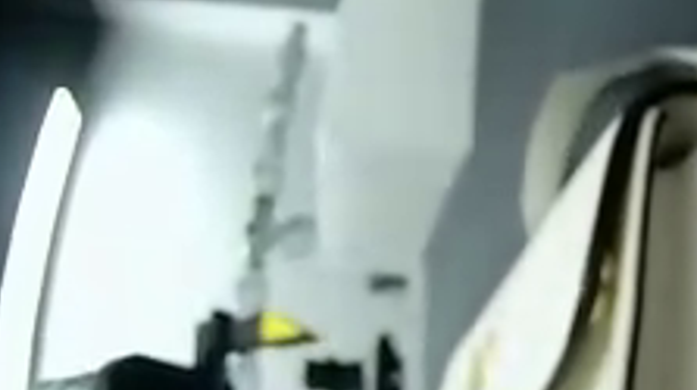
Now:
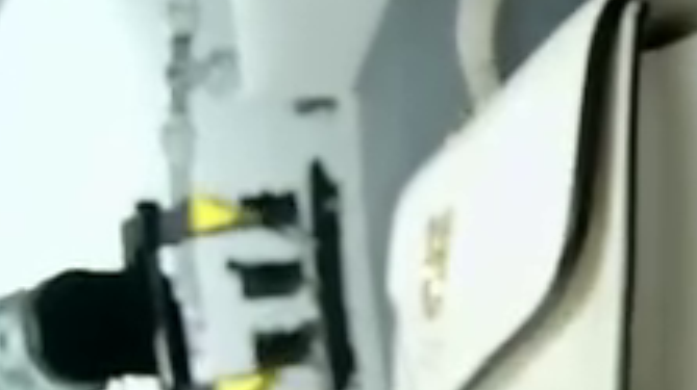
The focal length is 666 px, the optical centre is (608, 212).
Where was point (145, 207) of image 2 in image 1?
[218, 316]
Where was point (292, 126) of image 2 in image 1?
[364, 300]
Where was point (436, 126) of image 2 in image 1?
[490, 275]
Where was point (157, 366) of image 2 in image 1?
out of view
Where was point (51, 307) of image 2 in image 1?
[120, 380]
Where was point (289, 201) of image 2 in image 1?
[354, 370]
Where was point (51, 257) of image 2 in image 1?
hidden
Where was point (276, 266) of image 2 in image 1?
out of view
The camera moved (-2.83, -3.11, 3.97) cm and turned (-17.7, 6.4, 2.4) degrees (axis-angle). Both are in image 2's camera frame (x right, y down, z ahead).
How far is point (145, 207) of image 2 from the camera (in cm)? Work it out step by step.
Same point in image 1: (218, 316)
Lens distortion: too large to triangulate
Depth ~ 33.5 cm
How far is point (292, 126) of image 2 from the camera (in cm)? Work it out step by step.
Same point in image 1: (364, 300)
Lens distortion: too large to triangulate
Depth ~ 264.7 cm
